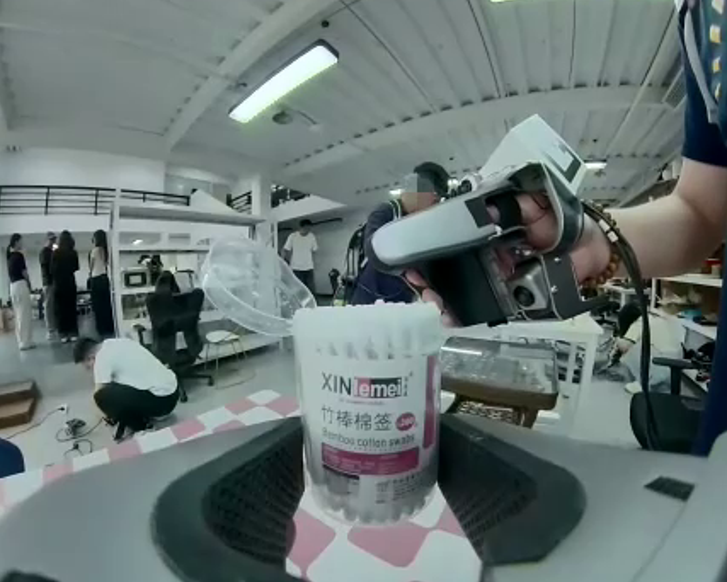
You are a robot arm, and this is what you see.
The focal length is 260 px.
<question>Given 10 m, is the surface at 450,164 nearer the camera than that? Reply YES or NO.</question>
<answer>YES</answer>
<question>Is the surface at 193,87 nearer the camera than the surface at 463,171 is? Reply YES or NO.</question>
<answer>YES</answer>
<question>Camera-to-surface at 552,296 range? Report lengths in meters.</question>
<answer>0.15</answer>
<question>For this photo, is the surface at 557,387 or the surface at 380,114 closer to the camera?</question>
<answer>surface at 557,387</answer>
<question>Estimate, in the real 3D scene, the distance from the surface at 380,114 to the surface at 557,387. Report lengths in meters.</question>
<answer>3.14</answer>
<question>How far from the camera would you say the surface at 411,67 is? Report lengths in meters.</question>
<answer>1.87</answer>
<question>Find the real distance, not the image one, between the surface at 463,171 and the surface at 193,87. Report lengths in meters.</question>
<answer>4.29</answer>
